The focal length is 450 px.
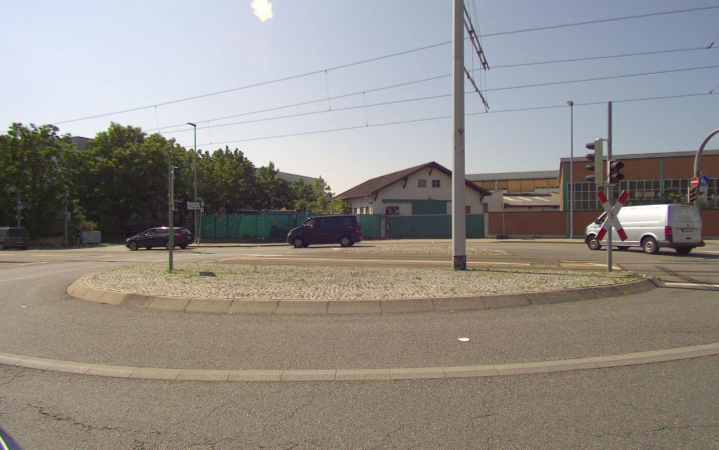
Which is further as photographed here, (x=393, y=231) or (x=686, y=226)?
(x=393, y=231)

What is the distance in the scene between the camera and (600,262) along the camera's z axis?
593 inches

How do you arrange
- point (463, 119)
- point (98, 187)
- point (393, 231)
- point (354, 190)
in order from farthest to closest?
point (354, 190), point (98, 187), point (393, 231), point (463, 119)

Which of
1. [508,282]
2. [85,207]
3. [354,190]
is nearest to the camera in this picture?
[508,282]

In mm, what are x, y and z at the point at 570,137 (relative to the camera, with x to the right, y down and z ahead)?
(14531, -5821, 30838)

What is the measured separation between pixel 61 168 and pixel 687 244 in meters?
49.7

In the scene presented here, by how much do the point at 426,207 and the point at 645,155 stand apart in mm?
20913

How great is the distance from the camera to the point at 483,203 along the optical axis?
53850 mm

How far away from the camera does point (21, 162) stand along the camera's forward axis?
38201 mm

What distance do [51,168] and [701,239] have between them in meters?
49.1

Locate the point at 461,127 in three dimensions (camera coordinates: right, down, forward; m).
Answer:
(2.68, -2.52, 11.85)

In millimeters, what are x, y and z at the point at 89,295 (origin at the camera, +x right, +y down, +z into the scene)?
(-4934, 1256, 8178)

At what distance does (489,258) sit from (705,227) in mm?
8245

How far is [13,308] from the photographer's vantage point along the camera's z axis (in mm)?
7559

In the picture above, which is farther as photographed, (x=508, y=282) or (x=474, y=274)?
(x=474, y=274)

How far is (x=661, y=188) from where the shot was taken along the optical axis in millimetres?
30916

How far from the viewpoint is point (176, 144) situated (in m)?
54.5

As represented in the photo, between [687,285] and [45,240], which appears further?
[45,240]

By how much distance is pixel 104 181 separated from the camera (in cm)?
4486

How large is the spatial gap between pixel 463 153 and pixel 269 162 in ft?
204

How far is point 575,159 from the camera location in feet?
108

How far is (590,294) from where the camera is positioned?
24.4 feet

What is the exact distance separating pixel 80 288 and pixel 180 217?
48.4m
